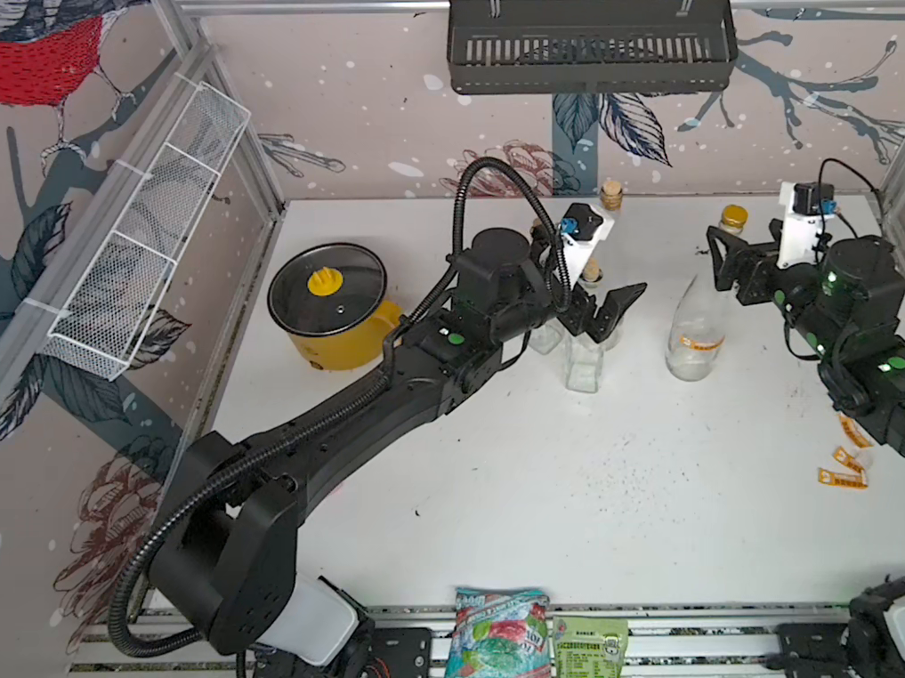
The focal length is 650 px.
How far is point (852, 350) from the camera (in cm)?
59.8
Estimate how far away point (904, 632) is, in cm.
62.5
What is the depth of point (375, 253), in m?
0.996
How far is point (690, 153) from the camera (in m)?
1.204
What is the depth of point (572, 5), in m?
0.932
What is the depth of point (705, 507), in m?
0.873
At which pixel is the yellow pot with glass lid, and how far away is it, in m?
(331, 304), 0.924 m
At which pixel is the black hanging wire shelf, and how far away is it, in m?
(491, 52), 0.949 m
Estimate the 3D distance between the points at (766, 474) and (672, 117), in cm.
60.9
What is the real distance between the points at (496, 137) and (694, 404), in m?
0.575
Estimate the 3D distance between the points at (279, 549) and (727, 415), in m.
0.685
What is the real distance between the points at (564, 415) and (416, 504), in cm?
24.0
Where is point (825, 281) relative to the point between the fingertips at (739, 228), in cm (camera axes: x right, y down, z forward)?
2.5, 5.7, -18.3
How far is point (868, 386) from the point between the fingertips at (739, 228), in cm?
26.3
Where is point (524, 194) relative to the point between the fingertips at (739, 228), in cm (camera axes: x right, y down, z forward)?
-25.5, -2.8, -14.2
